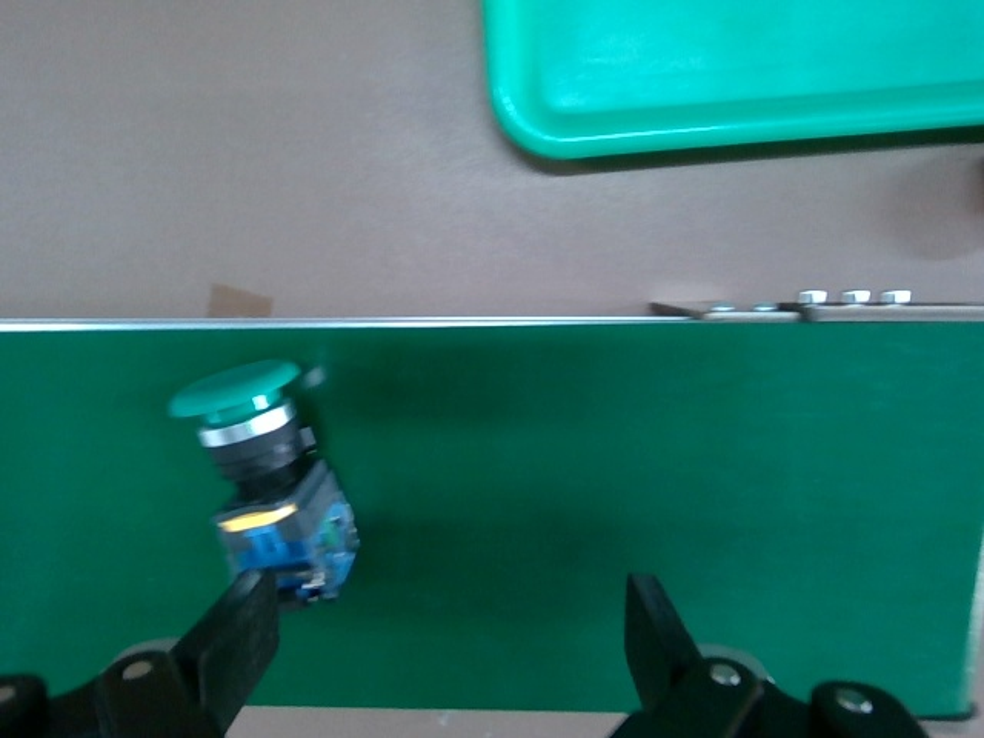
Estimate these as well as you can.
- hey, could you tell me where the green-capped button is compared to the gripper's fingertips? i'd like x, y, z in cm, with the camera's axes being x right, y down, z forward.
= [-7.2, -5.1, 1.8]
